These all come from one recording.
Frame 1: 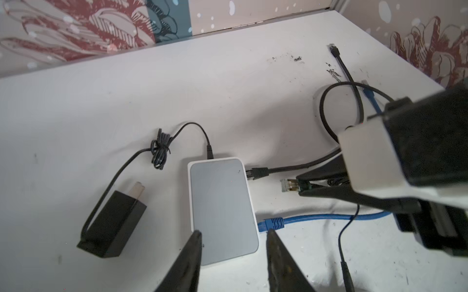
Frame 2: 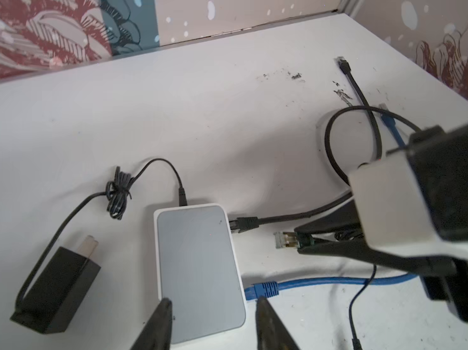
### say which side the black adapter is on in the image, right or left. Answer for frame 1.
Left

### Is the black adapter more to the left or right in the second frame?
Left

